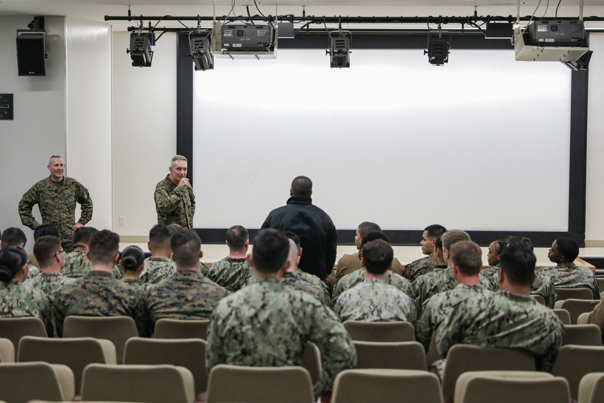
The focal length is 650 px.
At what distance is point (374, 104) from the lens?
966 centimetres

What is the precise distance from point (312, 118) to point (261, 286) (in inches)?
291

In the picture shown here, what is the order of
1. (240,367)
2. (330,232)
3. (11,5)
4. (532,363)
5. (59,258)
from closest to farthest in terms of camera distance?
1. (240,367)
2. (532,363)
3. (59,258)
4. (330,232)
5. (11,5)

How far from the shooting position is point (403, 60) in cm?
961

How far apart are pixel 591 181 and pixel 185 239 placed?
7.99m

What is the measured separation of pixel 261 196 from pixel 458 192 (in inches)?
115

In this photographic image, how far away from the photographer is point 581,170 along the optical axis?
31.7 feet

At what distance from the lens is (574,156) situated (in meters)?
9.64

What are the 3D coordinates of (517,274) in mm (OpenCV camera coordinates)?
(947, 319, 2879)

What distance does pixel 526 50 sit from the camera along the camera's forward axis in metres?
6.40

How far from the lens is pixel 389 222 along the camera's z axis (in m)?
9.77

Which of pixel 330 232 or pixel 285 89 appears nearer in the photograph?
pixel 330 232

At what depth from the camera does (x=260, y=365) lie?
2.43 metres

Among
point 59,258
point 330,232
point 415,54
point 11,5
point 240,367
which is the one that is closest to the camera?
point 240,367

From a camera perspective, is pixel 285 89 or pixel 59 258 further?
pixel 285 89

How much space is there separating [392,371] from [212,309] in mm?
1229

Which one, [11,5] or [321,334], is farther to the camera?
[11,5]

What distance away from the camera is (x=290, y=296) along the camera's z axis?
243 centimetres

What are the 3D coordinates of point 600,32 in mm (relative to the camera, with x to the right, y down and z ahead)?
(4308, -2431, 9438)

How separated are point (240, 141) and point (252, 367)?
7.65m

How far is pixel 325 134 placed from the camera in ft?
31.8

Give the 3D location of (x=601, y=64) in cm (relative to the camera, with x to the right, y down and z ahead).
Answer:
(440, -202, 962)

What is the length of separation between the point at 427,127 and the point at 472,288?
6.64 meters
